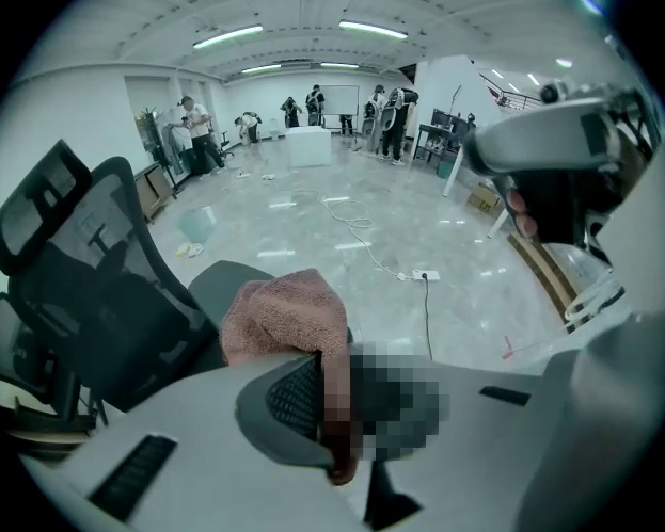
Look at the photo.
At which pixel can you see the white block, and how far away, in meters?
Answer: [309, 147], 2.35 m
